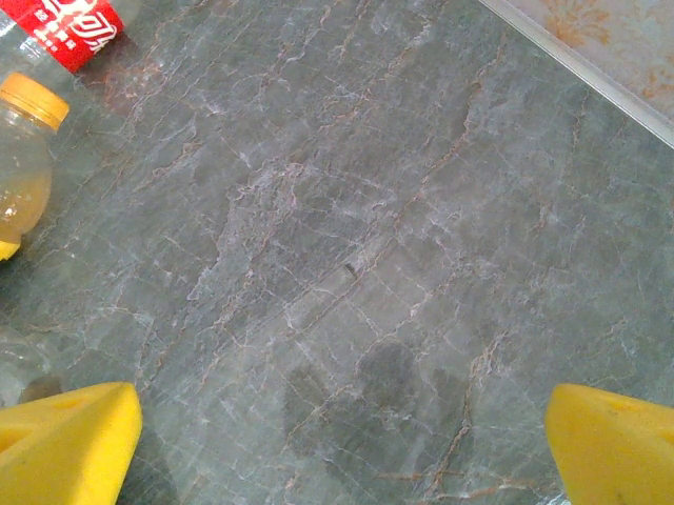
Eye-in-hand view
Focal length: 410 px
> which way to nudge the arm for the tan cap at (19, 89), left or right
left
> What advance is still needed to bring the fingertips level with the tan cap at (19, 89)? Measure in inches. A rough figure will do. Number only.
6
